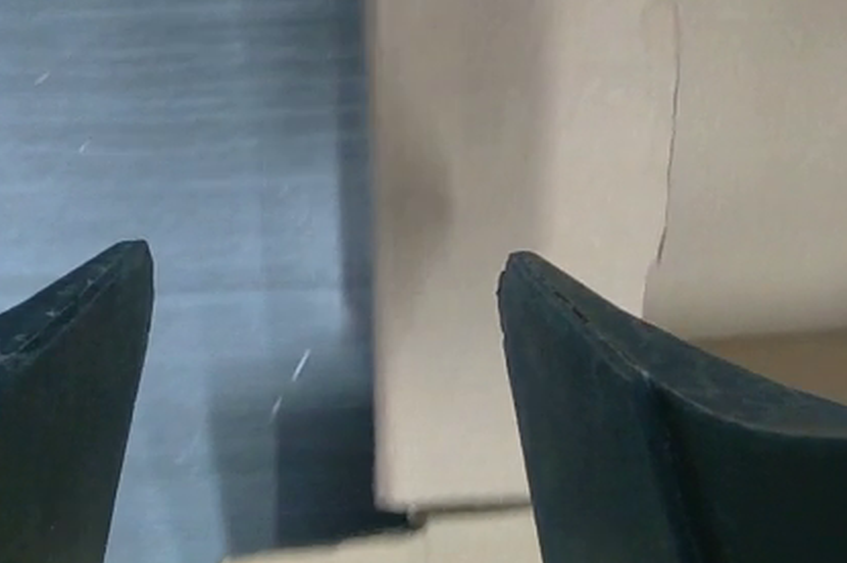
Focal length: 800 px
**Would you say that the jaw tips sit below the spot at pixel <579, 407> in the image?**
No.

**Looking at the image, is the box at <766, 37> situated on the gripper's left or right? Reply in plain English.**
The box at <766, 37> lies to the gripper's right.

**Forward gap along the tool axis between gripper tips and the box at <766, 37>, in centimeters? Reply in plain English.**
The fingertips would come level with the box at <766, 37> after a forward move of 9.1 cm.

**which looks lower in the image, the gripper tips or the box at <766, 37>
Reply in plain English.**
The gripper tips are lower in the image.

